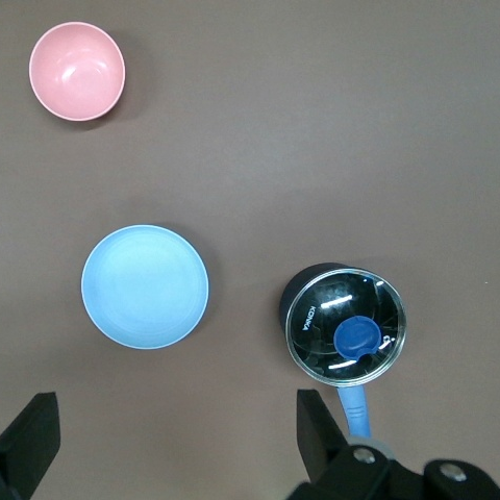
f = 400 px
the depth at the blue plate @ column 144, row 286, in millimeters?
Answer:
650 mm
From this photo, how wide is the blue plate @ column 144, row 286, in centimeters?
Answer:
19.9 cm
